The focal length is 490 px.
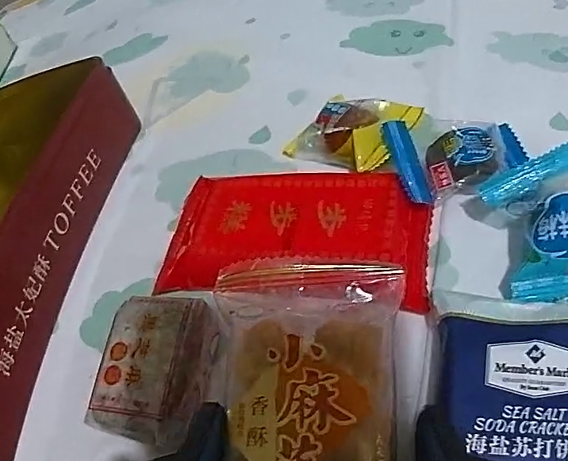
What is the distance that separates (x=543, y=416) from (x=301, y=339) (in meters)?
0.07

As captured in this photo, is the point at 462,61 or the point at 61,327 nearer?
the point at 61,327

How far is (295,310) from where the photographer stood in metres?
0.13

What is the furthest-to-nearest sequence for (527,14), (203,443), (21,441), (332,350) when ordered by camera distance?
(527,14) → (21,441) → (332,350) → (203,443)

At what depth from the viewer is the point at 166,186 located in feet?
0.79

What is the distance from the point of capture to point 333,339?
4.65 inches

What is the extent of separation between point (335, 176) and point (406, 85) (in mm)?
86

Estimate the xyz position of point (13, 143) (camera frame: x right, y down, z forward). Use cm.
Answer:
(-20.1, -7.0, 32.1)

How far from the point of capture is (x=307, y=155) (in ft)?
0.74

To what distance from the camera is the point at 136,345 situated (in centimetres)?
15.6

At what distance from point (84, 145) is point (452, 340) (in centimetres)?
19.4

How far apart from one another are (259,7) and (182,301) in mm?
268

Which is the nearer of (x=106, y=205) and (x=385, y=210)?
(x=385, y=210)

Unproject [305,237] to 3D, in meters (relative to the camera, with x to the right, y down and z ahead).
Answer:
(0.008, 0.003, 0.181)

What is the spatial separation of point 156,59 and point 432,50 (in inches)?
7.65

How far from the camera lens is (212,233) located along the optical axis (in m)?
0.19

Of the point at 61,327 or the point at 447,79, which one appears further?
the point at 447,79

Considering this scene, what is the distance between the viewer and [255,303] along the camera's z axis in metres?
0.13

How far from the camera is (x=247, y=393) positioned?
0.11 metres

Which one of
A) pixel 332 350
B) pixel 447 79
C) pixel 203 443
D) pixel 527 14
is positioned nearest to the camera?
pixel 203 443

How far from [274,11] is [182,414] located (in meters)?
0.29

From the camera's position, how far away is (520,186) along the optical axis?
0.16 meters

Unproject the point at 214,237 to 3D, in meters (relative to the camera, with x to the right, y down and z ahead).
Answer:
(-0.028, 0.003, 0.193)
